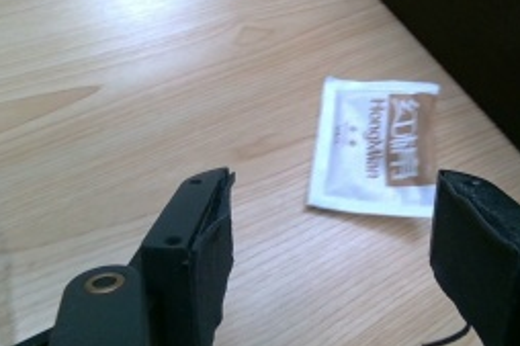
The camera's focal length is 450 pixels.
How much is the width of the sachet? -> 0.047 meters
